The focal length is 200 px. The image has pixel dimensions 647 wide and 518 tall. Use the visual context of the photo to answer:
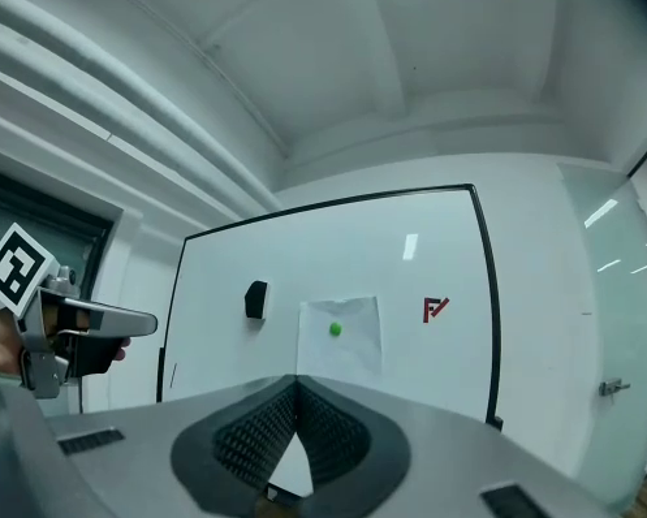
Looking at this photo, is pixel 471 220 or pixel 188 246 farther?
pixel 188 246

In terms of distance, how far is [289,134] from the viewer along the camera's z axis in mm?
2093

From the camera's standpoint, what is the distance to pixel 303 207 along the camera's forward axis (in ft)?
2.16

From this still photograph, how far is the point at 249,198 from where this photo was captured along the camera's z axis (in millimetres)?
1129

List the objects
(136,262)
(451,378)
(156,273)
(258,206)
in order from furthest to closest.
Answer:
(258,206) → (156,273) → (136,262) → (451,378)

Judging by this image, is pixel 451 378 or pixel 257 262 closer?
pixel 451 378

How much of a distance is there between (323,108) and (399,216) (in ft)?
6.50

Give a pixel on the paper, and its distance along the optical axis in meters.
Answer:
(341, 336), 0.477 meters

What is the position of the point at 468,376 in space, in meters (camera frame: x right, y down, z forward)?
(0.334, 0.254, 0.355)

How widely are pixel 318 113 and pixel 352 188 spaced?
1.07m

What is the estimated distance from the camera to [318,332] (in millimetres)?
498

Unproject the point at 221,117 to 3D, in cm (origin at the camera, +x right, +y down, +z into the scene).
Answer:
(-80.9, -121.5, 133.9)

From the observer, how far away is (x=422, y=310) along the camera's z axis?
1.447 feet

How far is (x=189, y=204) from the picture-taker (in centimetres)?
103.5

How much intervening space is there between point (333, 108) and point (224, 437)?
2.46 meters

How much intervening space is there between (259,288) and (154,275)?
0.74 m

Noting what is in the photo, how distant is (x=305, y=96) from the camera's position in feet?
5.60

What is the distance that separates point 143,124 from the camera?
0.54 metres
